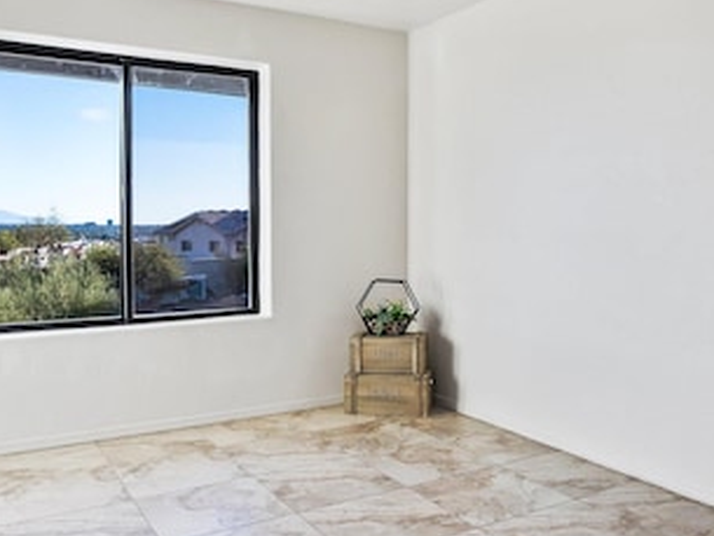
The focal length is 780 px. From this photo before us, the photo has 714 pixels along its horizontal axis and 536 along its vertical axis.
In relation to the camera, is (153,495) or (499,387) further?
(499,387)

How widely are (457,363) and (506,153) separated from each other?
1306 mm

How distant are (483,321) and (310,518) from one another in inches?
67.5

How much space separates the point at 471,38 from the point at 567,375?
1.97 meters

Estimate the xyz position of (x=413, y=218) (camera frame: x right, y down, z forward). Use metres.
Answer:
(0.37, -0.32, 5.01)

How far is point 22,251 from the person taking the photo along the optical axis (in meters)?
4.23

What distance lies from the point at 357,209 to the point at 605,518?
2541 millimetres

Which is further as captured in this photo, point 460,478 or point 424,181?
point 424,181

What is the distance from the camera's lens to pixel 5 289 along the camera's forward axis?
420 cm

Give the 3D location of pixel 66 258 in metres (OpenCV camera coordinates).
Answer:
(-1.53, -0.06, 4.33)

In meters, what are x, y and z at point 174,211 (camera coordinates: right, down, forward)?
(-1.03, -0.33, 4.59)

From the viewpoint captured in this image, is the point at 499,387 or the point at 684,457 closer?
the point at 684,457

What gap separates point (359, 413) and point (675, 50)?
2.67 m

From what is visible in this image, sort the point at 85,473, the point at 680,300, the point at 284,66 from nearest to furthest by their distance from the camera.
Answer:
1. the point at 680,300
2. the point at 85,473
3. the point at 284,66

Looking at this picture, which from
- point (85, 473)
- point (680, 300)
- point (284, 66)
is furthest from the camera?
point (284, 66)

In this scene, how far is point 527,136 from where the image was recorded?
3942mm

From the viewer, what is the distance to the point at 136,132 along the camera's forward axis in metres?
4.47

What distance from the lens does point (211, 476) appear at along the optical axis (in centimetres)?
360

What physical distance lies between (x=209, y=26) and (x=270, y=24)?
0.37 meters

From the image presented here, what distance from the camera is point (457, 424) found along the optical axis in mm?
4355

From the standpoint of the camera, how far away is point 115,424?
14.1 ft

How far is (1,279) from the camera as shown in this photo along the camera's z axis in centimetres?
419

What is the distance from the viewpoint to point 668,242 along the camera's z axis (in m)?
3.16
